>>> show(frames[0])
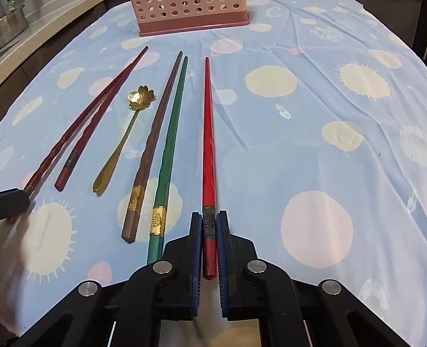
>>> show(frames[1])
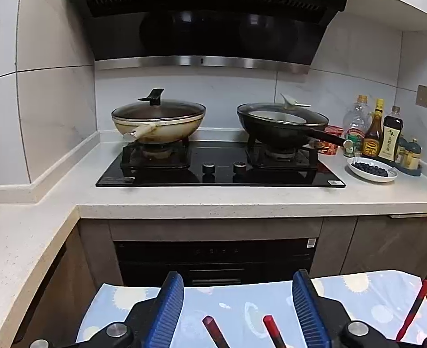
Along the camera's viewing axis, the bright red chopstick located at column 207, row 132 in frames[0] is 18.6 centimeters out.
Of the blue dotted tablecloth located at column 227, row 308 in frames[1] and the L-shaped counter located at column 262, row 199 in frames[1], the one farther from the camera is the L-shaped counter.
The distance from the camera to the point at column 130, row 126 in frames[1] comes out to 80.7 centimeters.
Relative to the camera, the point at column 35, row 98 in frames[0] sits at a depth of 28.9 centimeters.
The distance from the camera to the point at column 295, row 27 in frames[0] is 29.5 centimeters.
